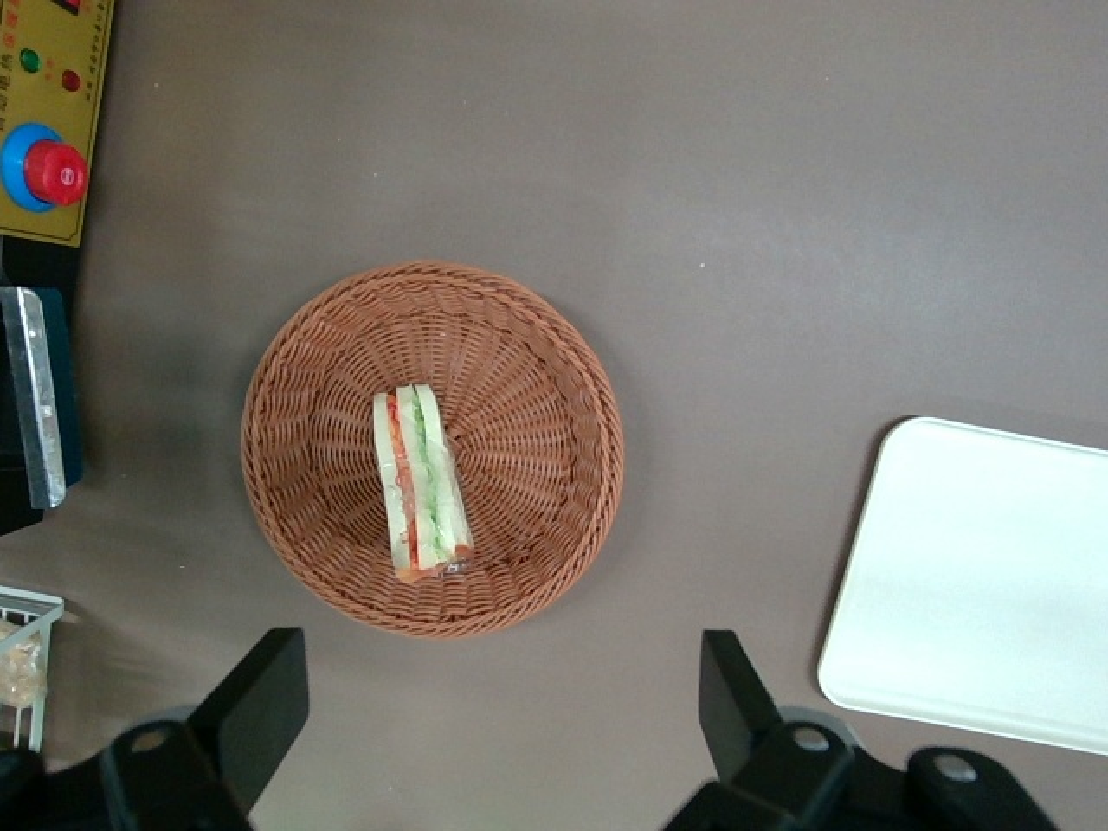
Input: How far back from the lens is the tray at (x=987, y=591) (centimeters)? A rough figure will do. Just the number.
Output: 57
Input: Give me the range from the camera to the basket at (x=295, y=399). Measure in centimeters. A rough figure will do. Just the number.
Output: 53
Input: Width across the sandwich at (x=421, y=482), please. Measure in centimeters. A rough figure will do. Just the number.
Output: 5
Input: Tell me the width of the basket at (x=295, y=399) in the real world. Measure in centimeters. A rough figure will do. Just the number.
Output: 29
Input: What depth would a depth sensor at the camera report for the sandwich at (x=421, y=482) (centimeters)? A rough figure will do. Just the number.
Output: 48
